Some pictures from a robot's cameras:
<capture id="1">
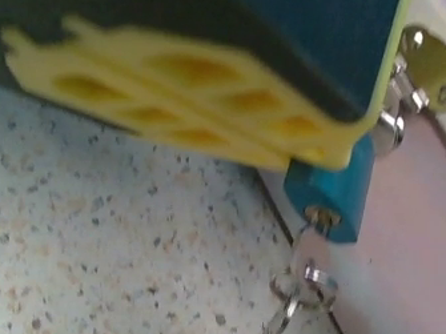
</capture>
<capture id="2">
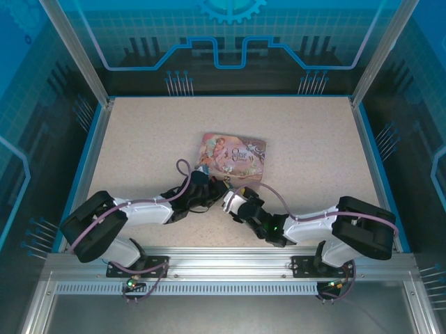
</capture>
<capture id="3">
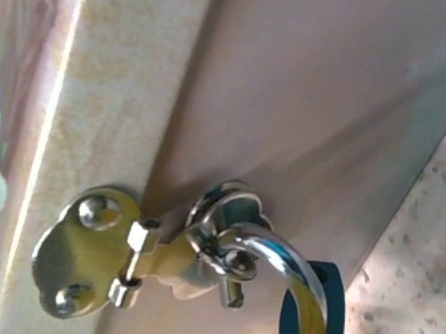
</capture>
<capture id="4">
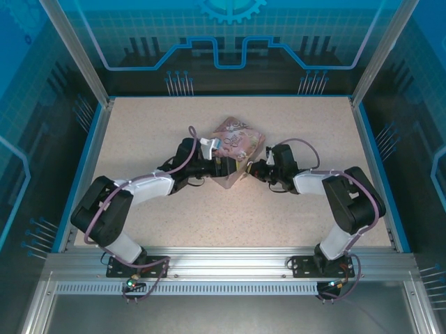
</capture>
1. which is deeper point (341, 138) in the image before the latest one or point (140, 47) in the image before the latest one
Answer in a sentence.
I'd go with point (341, 138) in the image before the latest one.
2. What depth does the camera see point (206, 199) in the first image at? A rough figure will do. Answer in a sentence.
The depth is 18 centimetres.
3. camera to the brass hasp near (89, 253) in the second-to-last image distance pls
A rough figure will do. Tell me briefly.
Somewhere near 7 centimetres.
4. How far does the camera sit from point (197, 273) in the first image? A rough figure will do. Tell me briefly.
Maybe 17 centimetres.
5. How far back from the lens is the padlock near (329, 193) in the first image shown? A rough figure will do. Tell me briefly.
About 10 centimetres.
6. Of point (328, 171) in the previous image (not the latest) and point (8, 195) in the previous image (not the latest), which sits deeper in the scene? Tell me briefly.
Farther: point (328, 171) in the previous image (not the latest)
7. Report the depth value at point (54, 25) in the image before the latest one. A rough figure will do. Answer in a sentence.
Point (54, 25) in the image before the latest one sits about 6 centimetres away.
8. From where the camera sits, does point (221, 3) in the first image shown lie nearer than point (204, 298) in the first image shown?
yes
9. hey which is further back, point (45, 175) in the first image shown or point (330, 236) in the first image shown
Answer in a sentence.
I think point (45, 175) in the first image shown.
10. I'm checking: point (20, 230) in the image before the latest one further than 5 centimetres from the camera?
yes
